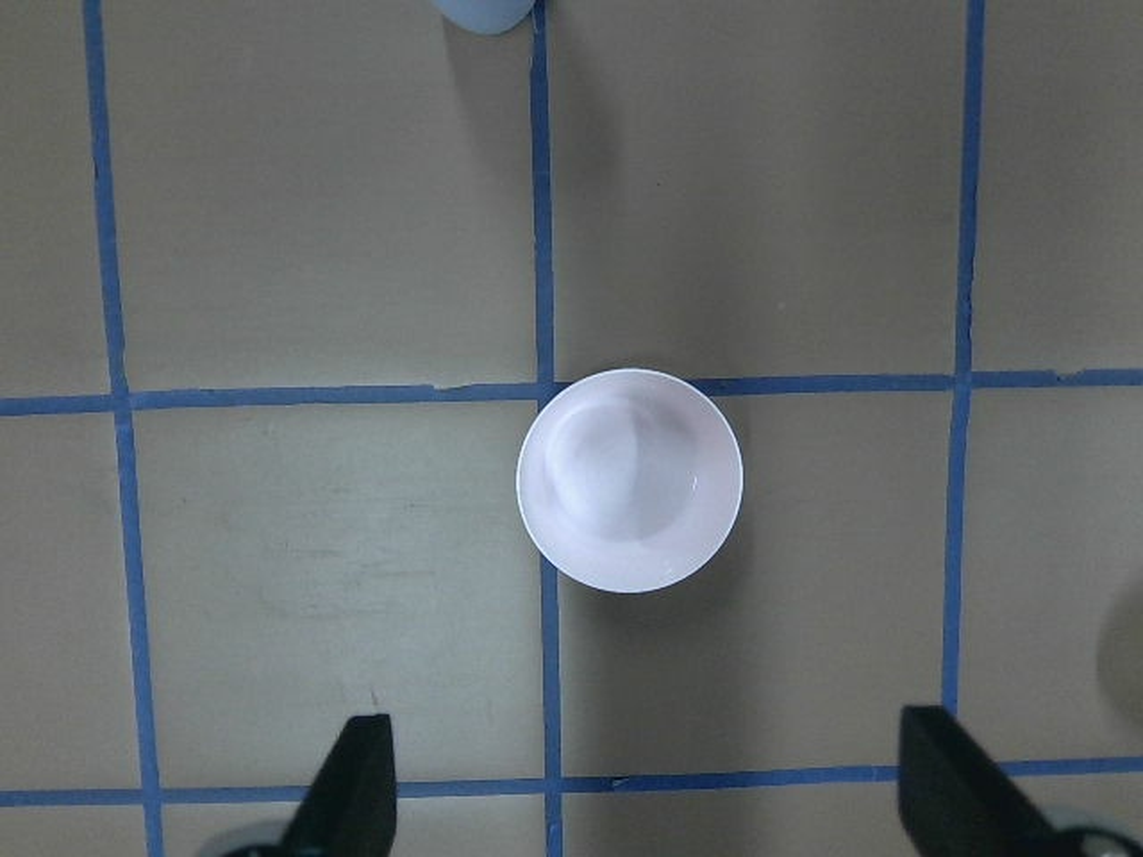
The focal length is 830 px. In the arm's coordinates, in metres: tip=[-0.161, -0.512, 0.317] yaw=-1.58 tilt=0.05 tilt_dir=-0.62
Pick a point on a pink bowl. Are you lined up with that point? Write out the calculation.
Pink bowl: at (629, 479)
Spot straight below the gripper: (585, 493)
Error right in the image ≈ 0.026 m
Error up in the image ≈ 0.007 m
Image right, in the arm's axes = (cos(yaw), sin(yaw)) = (cos(-1.58), sin(-1.58)) = (-0.009, -1.000)
Image up, in the arm's axes = (-sin(yaw), cos(yaw)) = (1.000, -0.009)
Move = error right × image right + error up × image up = 0.026 × (-0.009, -1.000) + 0.007 × (1.000, -0.009) = (0.007, -0.026) m
New position = tip + move = (-0.161, -0.512) + (0.007, -0.026) = (-0.154, -0.538) m
Length of the move = √(0.007² + (-0.026)²) = 0.027 m
Lined up (within 0.02 m)? 0.027 ≥ 0.02, so no
